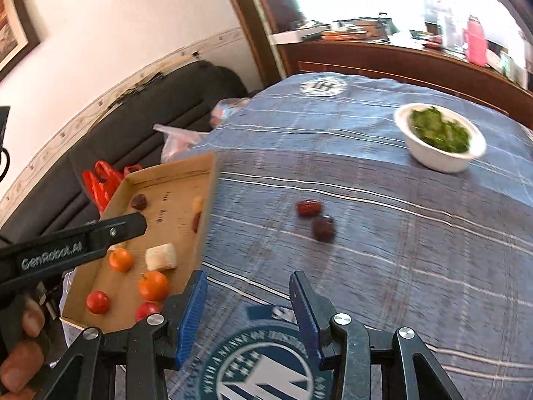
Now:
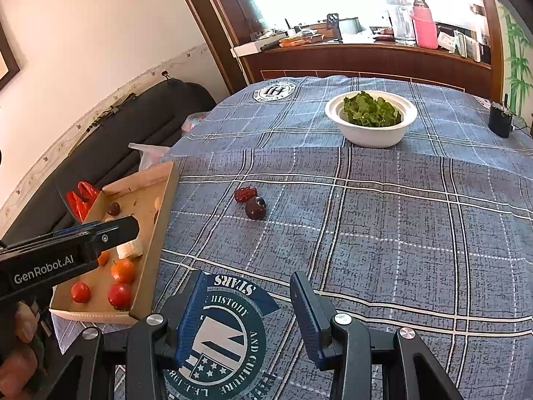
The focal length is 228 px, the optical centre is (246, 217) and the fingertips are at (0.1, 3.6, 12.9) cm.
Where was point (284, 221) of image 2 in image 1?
[356, 247]
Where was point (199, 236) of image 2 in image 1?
[251, 253]
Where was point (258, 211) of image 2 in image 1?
[326, 232]
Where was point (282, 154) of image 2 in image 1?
[346, 164]
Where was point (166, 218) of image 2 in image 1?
[208, 224]
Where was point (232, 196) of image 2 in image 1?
[292, 207]
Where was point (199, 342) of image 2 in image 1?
[253, 384]
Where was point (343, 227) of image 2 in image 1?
[417, 263]
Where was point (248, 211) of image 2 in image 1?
[316, 230]
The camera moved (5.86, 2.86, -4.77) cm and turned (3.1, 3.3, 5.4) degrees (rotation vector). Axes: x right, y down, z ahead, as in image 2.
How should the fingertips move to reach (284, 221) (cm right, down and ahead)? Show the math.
In image 1: (356, 247)
Lens distortion: too large to triangulate
Estimated depth ≈ 26.7 cm
Right of the camera = (x − centre x) × depth ÷ focal length = (284 − 246) × 26.7 ÷ 228 = 4.5 cm
Down from the camera = (y − centre y) × depth ÷ focal length = (221 − 217) × 26.7 ÷ 228 = 0.5 cm
From the fingertips = (right, down, depth) − fingertips = (4.5, 0.5, 26.7) − (0.1, 3.6, 12.9) = (4.4, -3.1, 13.8) cm
If I closed now, would that point be between the fingertips? no
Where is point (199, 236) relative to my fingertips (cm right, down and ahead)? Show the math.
In image 1: (251, 253)
Lens distortion: small
Without the rotation = (251, 253) rotated by (-3.1, -3.3, -5.4) degrees = (242, 266)
Disparity in x = 242 − 199 = 43 px
Pixels from centre = 242 − 246 = -4 px
Depth = (focal length × move right − pixels from centre × move ahead) ÷ disparity = (228 × 5.86 − (-4) × (-4.77)) ÷ 43 = (1336.08 − 19.08) ÷ 43 = 1317 ÷ 43 = 30.6 cm
Right of the camera = (x − centre x) × depth ÷ focal length = (199 − 246) × 30.6 ÷ 228 = -6.3 cm
Down from the camera = (y − centre y) × depth ÷ focal length = (236 − 217) × 30.6 ÷ 228 = 2.5 cm
From the fingertips = (right, down, depth) − fingertips = (-6.3, 2.5, 30.6) − (0.1, 3.6, 12.9) = (-6.4, -1.1, 17.7) cm
If I closed now, would that point be between the fingertips? no
